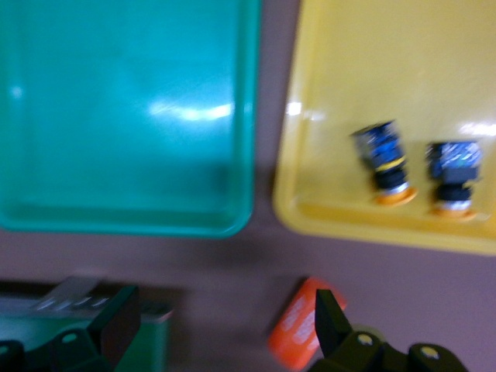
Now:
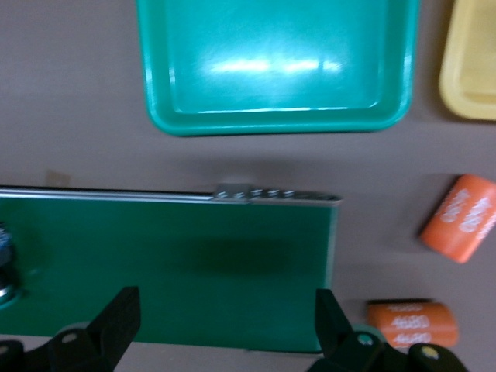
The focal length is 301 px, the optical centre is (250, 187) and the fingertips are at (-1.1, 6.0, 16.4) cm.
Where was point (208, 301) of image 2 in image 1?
out of view
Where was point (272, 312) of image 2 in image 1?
out of view
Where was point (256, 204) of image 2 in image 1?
[76, 318]
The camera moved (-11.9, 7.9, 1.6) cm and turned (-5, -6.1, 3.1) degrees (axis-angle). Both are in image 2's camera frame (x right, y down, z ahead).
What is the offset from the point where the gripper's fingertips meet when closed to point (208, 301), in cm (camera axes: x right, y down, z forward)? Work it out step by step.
Match in image 1: out of view, so can't triangulate
Depth: about 28.4 cm
Right of the camera = (x - centre x) * depth / focal length = (208 - 250) * 28.4 / 301 = -4.0 cm
Down from the camera = (y - centre y) * depth / focal length = (301 - 187) * 28.4 / 301 = 10.8 cm
Offset = (right, down, depth) - fingertips = (-4.0, 10.8, 28.4) - (-1.1, 6.0, 16.4) = (-2.9, 4.8, 12.0) cm
Would the fingertips close on that exact spot? no
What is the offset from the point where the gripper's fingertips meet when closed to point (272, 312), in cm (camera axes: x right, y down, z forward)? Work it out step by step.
Match in image 1: out of view, so can't triangulate
Depth: about 28.4 cm
Right of the camera = (x - centre x) * depth / focal length = (272 - 250) * 28.4 / 301 = 2.1 cm
Down from the camera = (y - centre y) * depth / focal length = (312 - 187) * 28.4 / 301 = 11.8 cm
Offset = (right, down, depth) - fingertips = (2.1, 11.8, 28.4) - (-1.1, 6.0, 16.4) = (3.2, 5.8, 12.0) cm
Would the fingertips close on that exact spot? no
